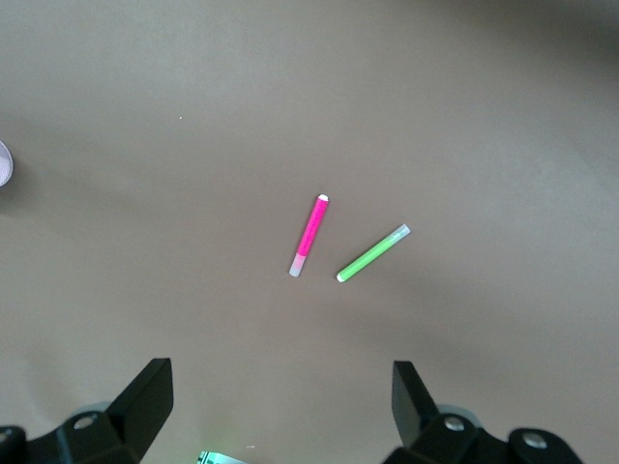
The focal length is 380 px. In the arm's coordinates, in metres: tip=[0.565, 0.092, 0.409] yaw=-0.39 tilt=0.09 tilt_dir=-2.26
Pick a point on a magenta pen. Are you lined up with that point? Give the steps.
Magenta pen: pixel (309, 235)
Going straight down, the gripper lands at: (309, 218)
Offset right in the image ≈ 0.001 m
Offset up in the image ≈ -0.027 m
Image right, in the arm's axes = (cos(yaw), sin(yaw)) = (cos(-0.39), sin(-0.39)) = (0.925, -0.380)
Image up, in the arm's axes = (-sin(yaw), cos(yaw)) = (0.380, 0.925)
Move = offset right * image right + offset up * image up = 0.001 * (0.925, -0.380) + (-0.027) * (0.380, 0.925) = (-0.009, -0.025) m
New position = tip + move = (0.565, 0.092) + (-0.009, -0.025) = (0.556, 0.067) m
Distance to move = sqrt((-0.009)^2 + (-0.025)^2) = 0.027 m
Lined up (within 0.02 m)? 0.027 >= 0.02, so no
